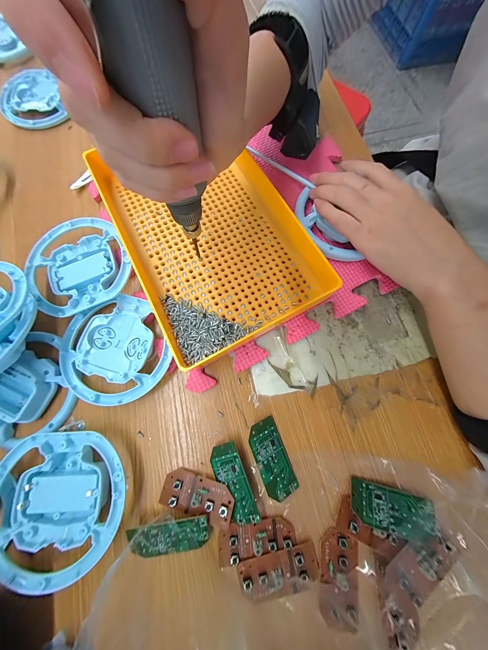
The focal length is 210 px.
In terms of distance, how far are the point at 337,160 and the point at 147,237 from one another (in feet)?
0.808

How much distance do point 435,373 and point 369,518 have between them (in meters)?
0.140

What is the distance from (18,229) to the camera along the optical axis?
24.8 cm

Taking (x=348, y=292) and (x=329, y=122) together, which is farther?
(x=329, y=122)

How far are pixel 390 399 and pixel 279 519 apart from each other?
5.51 inches

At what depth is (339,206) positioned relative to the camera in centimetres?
19.5

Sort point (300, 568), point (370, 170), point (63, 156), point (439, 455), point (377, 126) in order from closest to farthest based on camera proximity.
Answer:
point (300, 568), point (439, 455), point (370, 170), point (63, 156), point (377, 126)

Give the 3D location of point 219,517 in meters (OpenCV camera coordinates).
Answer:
(-0.019, 0.151, 0.167)

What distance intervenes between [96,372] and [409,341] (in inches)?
11.65

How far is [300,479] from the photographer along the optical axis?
0.181 metres

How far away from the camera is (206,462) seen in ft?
0.605

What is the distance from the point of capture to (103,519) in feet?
0.533

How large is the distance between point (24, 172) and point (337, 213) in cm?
37.4

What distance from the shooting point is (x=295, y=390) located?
19.9cm

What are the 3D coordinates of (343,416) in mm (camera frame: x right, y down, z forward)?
(90, 84, 194)

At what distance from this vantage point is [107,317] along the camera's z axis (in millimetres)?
205

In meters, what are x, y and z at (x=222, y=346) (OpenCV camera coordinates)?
(-0.018, 0.018, 0.180)

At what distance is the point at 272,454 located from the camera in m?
0.180

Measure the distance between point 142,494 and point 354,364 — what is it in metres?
0.220

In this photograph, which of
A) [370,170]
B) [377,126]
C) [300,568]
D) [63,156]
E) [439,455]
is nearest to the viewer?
[300,568]

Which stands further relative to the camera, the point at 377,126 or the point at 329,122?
the point at 377,126

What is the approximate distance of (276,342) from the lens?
21.2 cm

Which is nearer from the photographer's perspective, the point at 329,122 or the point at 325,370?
the point at 325,370
